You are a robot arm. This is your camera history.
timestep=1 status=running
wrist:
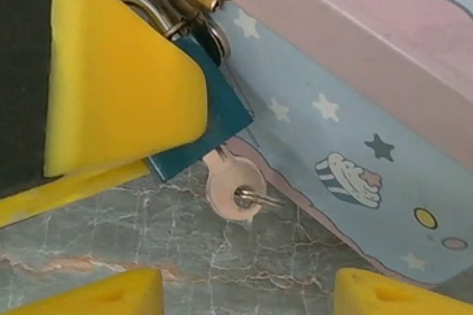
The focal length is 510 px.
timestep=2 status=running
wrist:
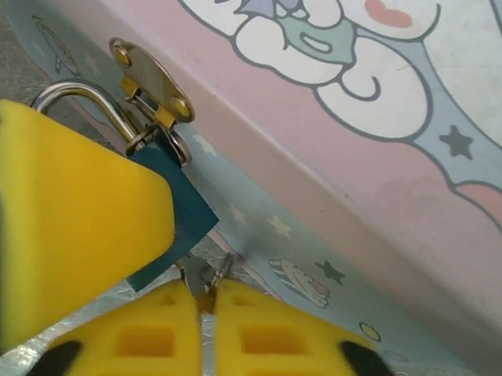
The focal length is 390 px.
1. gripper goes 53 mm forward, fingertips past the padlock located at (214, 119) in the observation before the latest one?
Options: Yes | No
Yes
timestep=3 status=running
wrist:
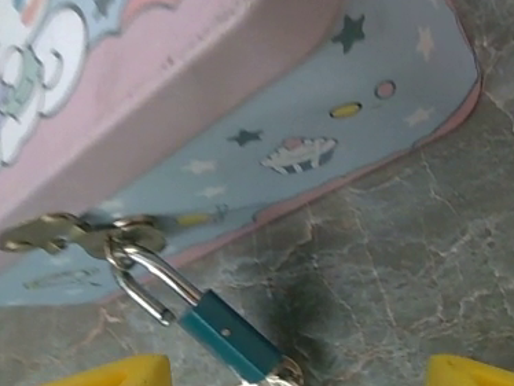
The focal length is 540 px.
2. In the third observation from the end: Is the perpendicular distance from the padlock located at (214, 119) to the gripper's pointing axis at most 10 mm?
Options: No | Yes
No
